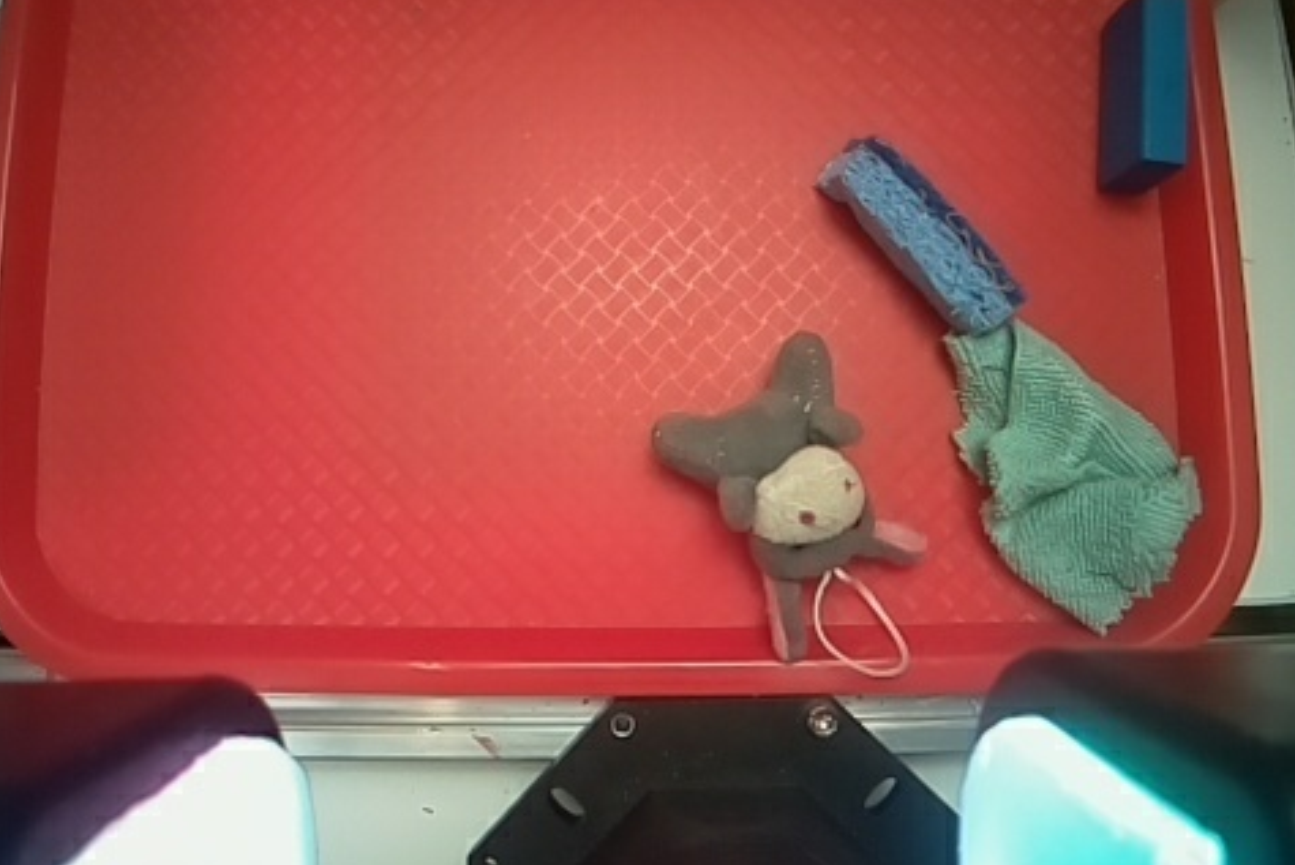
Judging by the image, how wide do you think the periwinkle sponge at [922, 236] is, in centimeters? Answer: Roughly 2.5 cm
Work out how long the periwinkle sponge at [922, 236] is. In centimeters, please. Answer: Roughly 7.5 cm
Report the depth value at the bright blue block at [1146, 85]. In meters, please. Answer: Roughly 0.283 m
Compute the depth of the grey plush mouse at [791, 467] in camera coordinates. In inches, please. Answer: Roughly 10.7 in
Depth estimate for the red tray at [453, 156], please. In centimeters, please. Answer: Roughly 31.4 cm
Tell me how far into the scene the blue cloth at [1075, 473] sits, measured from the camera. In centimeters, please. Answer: Roughly 27.6 cm
